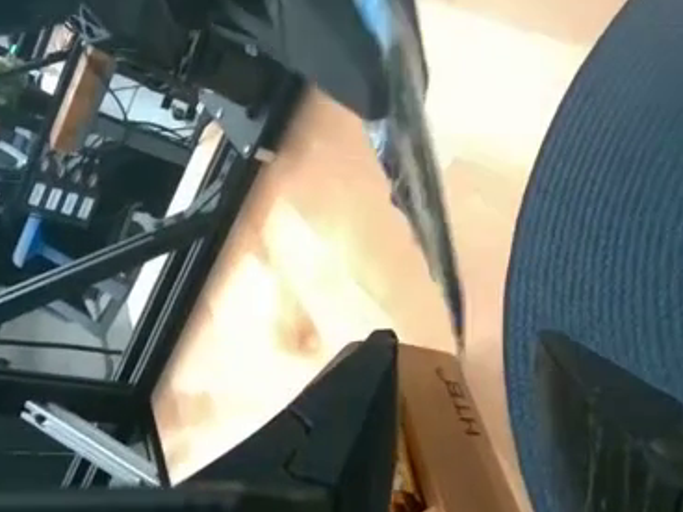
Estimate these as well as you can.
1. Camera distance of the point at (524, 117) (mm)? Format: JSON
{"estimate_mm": 319}
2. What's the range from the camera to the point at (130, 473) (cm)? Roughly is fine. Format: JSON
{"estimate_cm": 59}
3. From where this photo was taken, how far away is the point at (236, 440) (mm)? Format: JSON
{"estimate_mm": 484}
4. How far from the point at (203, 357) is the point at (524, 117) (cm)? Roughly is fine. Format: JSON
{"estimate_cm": 38}
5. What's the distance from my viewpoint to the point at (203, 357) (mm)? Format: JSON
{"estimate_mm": 575}
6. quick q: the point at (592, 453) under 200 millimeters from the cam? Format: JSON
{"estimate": true}
